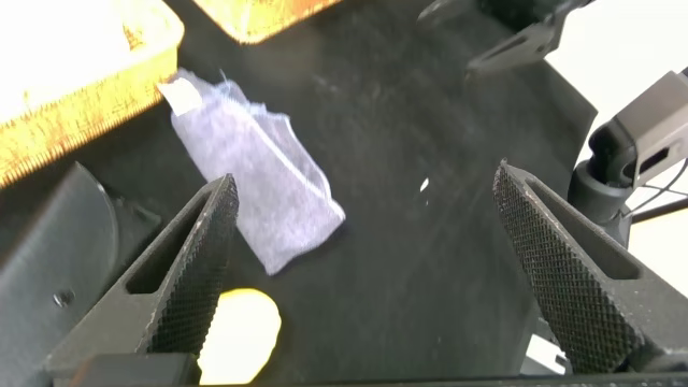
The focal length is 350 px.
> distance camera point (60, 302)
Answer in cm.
About 21.9cm from the camera.
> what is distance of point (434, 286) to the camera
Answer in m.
0.367m.
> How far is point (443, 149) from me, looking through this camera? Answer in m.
Roughly 0.465m from the viewpoint.
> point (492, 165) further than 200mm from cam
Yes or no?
yes
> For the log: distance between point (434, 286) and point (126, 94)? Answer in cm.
34.5cm
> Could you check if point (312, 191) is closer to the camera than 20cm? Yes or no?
no
